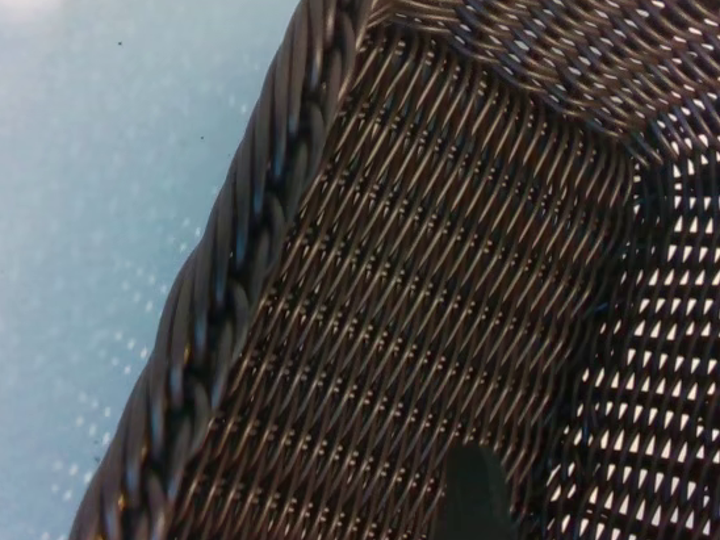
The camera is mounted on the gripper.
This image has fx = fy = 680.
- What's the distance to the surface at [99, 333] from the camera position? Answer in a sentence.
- I'd estimate 21.6 centimeters.
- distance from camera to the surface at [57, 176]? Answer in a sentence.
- It's about 21.5 centimeters away.
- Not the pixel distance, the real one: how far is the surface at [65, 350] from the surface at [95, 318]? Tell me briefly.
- Somewhere around 1.3 centimeters.
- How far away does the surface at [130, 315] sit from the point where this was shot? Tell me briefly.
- About 22.0 centimeters.
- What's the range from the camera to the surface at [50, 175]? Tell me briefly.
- 21.5 centimeters, roughly.
